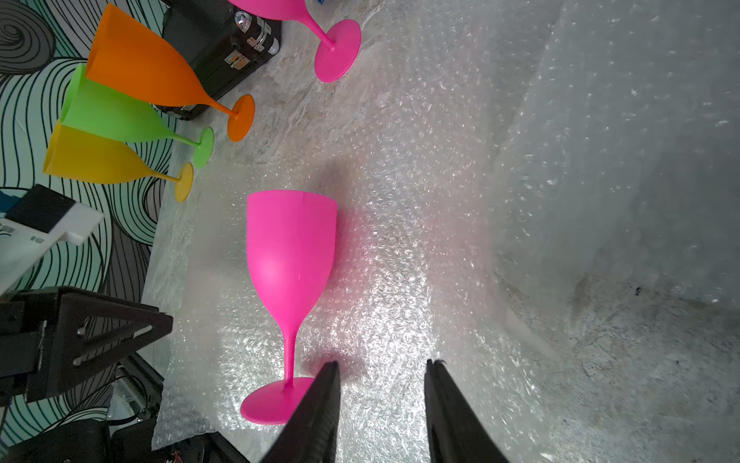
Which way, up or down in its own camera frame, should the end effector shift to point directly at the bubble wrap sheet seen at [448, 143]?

up

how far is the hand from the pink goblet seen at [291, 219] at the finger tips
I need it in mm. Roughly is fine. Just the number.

157

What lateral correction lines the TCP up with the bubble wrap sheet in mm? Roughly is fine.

61 right

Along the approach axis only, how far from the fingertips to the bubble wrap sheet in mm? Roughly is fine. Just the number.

164

